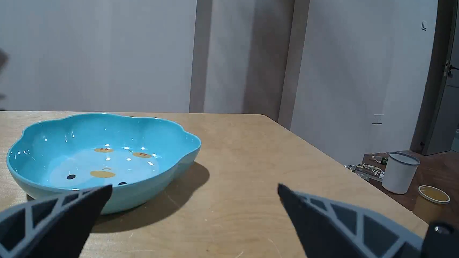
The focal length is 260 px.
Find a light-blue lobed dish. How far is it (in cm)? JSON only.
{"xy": [79, 152], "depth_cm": 38.8}
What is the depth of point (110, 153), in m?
0.395
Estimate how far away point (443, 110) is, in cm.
240.1
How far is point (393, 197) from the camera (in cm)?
169.1
